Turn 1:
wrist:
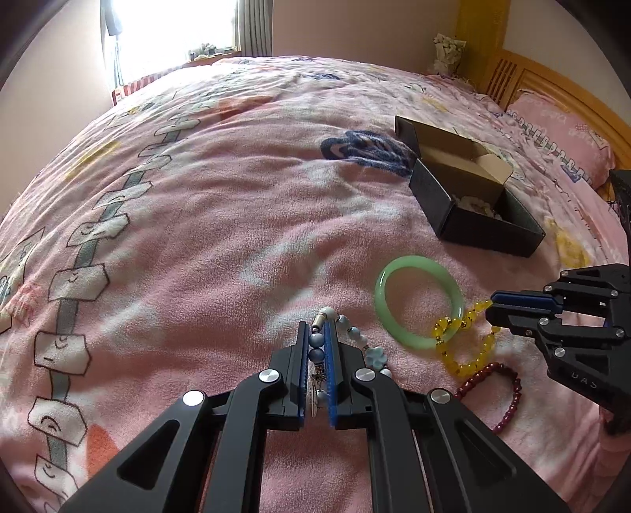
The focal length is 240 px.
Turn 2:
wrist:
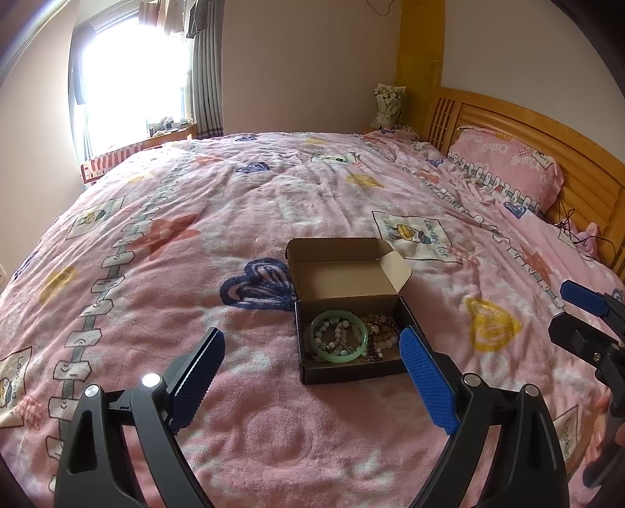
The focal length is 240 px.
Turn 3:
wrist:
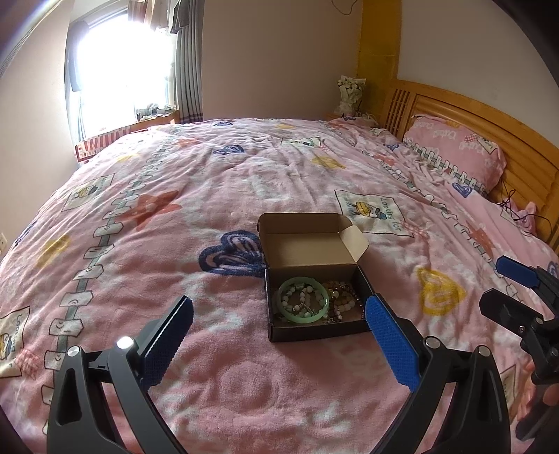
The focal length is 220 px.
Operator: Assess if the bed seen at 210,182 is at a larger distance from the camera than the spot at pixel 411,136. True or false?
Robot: false
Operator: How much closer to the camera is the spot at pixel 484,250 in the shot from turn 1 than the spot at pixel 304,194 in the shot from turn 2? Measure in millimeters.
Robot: 397
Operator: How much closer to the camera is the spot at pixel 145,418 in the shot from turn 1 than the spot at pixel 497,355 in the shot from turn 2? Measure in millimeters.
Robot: 163
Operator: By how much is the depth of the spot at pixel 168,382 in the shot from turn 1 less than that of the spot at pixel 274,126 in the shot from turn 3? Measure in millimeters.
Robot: 1003
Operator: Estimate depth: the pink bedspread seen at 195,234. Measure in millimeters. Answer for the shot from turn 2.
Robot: 431
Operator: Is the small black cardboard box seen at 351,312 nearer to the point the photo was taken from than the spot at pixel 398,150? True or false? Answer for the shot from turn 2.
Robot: true
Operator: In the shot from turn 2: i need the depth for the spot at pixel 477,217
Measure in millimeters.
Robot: 613
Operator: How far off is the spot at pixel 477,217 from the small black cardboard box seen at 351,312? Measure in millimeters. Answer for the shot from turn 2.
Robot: 595
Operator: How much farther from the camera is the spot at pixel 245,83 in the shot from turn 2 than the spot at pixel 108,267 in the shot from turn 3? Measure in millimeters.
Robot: 1121
